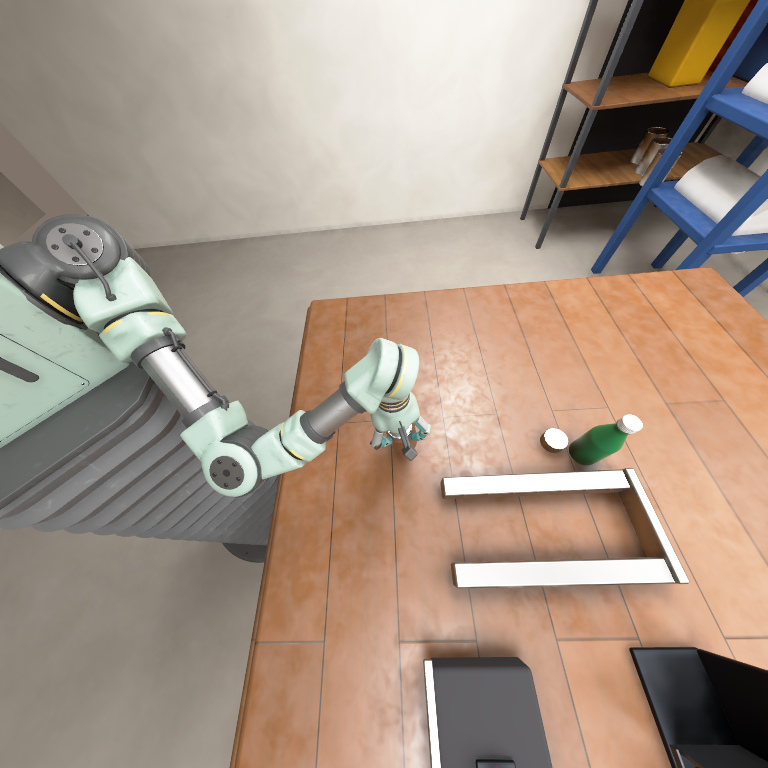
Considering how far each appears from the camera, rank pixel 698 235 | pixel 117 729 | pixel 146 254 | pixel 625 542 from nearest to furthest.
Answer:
pixel 625 542 < pixel 117 729 < pixel 698 235 < pixel 146 254

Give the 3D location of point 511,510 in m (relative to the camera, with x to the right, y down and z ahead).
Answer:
(0.279, 0.277, 0.610)

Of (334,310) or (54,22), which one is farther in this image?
(54,22)

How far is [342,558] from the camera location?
1.933ft

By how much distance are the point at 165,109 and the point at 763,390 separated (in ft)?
11.658

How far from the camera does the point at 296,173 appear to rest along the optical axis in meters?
2.421

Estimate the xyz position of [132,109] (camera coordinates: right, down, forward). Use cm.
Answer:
(-185.3, -202.3, 205.6)

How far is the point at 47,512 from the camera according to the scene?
0.422 meters

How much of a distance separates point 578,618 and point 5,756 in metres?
2.141

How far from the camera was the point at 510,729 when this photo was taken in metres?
0.407

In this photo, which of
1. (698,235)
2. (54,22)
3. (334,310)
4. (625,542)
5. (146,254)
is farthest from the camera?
(146,254)

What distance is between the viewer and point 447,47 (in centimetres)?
184.2

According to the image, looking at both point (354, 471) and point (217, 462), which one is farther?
point (354, 471)

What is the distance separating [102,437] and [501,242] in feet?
9.439

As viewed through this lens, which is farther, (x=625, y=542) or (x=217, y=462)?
(x=625, y=542)

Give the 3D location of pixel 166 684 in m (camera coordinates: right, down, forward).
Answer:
(-0.888, 1.227, 1.139)

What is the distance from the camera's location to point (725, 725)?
1.388 ft

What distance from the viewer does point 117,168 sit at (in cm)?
235.9

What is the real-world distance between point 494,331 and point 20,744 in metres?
2.364

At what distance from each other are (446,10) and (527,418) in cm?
258.8

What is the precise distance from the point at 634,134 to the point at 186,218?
3.984 meters

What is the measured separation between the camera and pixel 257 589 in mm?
1284

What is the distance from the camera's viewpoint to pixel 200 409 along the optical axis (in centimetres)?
41.4
